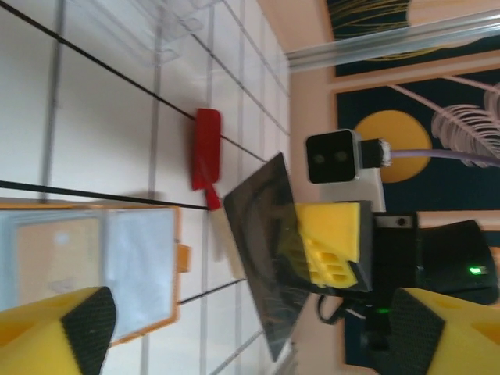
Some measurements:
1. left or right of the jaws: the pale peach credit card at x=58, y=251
left
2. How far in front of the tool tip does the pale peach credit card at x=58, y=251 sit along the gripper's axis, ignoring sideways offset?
8.0 centimeters
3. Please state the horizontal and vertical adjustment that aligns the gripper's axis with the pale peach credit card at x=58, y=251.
left by 11.7 centimeters and down by 4.4 centimeters
